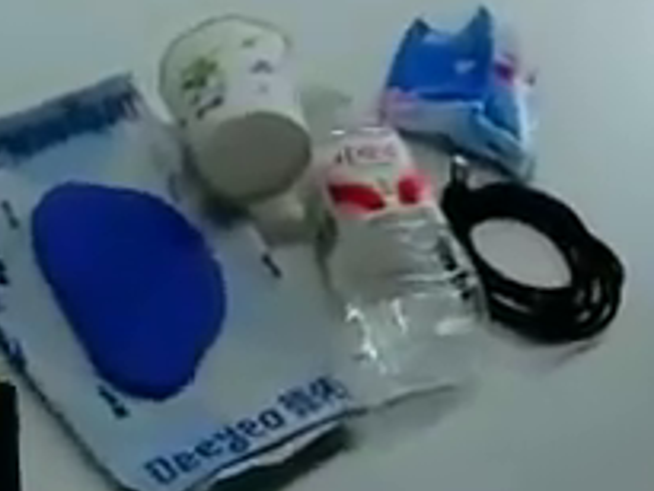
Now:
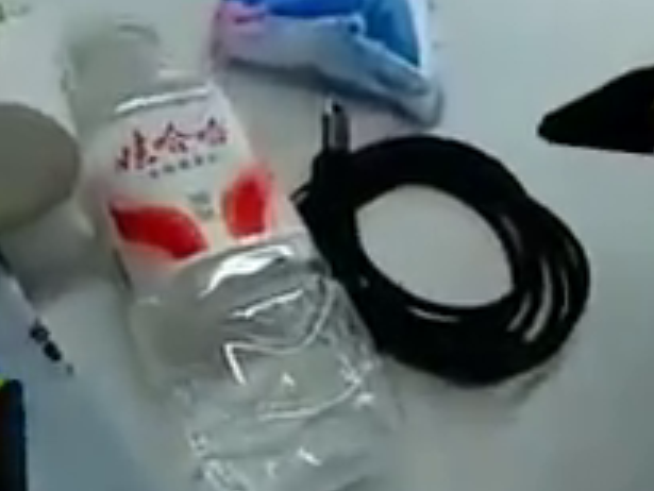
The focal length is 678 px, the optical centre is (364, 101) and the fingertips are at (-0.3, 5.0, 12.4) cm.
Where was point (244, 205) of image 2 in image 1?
[410, 192]
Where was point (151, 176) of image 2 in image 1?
[357, 169]
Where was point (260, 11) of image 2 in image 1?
[411, 95]
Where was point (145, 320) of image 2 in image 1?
[339, 261]
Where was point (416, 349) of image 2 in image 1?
[504, 314]
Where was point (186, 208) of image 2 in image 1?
[377, 187]
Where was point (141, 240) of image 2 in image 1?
[350, 202]
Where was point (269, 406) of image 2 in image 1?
[410, 325]
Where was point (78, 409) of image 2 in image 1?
[290, 306]
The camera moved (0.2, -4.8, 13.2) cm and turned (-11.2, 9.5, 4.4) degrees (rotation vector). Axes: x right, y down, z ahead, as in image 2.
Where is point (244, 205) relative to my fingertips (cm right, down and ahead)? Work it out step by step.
In image 1: (410, 192)
Lens distortion: small
Without the rotation = (410, 192) rotated by (11.2, -9.5, -4.4) degrees = (299, 59)
Parallax in y = 59 - 205 = -146 px
Pixels from centre = 59 - 101 = -42 px
Depth = (focal length * move down - pixels from centre * move ahead) / parallax = (678 * (-4.8) - (-42) * 13.2) / (-146) = (-3254.4 - (-554.4)) / (-146) = -2700 / (-146) = 18.5 cm
Right of the camera = (x - centre x) * depth / focal length = (244 - 364) * 18.5 / 678 = -3.3 cm
Down from the camera = (y - centre y) * depth / focal length = (205 - 101) * 18.5 / 678 = 2.8 cm
From the fingertips = (right, down, depth) - fingertips = (-3.3, 2.8, 18.5) - (-0.3, 5.0, 12.4) = (-3.0, -2.2, 6.1) cm
Between the fingers? no
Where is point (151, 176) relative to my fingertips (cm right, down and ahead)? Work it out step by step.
In image 1: (357, 169)
Lens distortion: small
Without the rotation = (357, 169) rotated by (11.2, -9.5, -4.4) degrees = (243, 41)
Parallax in y = 41 - 176 = -135 px
Pixels from centre = 41 - 101 = -60 px
Depth = (focal length * move down - pixels from centre * move ahead) / parallax = (678 * (-4.8) - (-60) * 13.2) / (-135) = (-3254.4 - (-792)) / (-135) = -2462.4 / (-135) = 18.2 cm
Right of the camera ~ -6.0 cm
Down from the camera ~ 2.1 cm
From the fingertips = (right, down, depth) - fingertips = (-6.0, 2.1, 18.2) - (-0.3, 5.0, 12.4) = (-5.7, -2.9, 5.8) cm
Between the fingers? no
